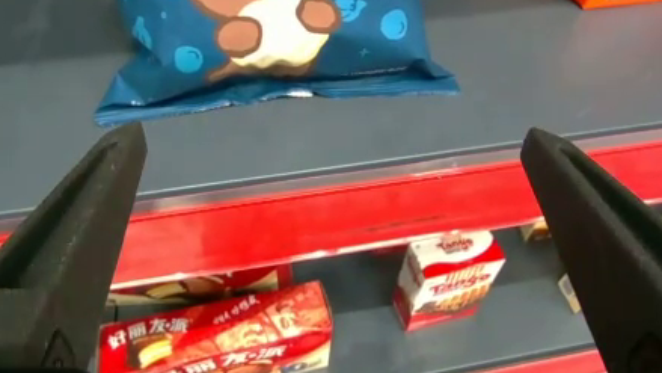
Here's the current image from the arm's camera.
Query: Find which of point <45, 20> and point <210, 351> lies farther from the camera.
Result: point <210, 351>
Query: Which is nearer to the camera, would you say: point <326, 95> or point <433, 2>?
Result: point <326, 95>
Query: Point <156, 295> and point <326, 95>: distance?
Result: 14.5 inches
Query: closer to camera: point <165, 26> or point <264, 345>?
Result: point <165, 26>
